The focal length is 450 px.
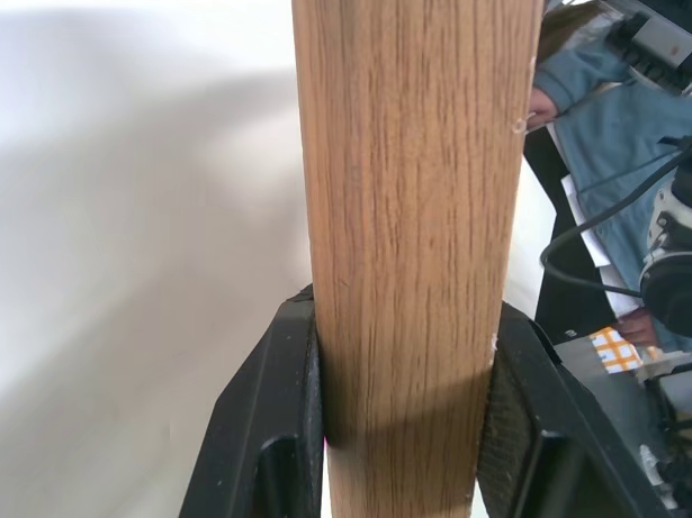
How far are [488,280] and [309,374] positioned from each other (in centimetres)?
2.9

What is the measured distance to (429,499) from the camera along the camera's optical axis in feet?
0.257

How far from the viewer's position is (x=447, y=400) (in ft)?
0.227

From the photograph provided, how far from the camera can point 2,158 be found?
142mm

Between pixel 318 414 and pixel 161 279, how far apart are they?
0.381ft

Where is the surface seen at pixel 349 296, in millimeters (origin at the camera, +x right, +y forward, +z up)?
(1, 64, -5)

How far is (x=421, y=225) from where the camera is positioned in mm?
60

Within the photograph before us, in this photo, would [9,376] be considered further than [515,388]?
Yes

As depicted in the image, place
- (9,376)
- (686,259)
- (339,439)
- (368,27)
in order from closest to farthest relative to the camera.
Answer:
(368,27), (339,439), (9,376), (686,259)

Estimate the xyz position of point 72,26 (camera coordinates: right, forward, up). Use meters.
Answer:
(-0.114, 0.184, 0.097)

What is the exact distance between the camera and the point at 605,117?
2.868 ft

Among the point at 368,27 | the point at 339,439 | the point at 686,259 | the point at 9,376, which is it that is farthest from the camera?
the point at 686,259

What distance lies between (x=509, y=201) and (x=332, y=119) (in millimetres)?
27

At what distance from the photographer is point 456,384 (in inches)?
2.69

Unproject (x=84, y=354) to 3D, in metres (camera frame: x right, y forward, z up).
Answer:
(-0.080, 0.136, -0.030)

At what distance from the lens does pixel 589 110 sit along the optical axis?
88.2 centimetres

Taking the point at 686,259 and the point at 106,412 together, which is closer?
the point at 106,412

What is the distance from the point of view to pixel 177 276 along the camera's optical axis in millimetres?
170

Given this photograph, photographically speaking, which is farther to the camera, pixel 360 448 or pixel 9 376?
pixel 9 376

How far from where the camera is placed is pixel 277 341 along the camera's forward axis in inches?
2.72

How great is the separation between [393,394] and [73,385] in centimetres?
10.9

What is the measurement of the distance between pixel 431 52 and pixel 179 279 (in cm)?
14.1
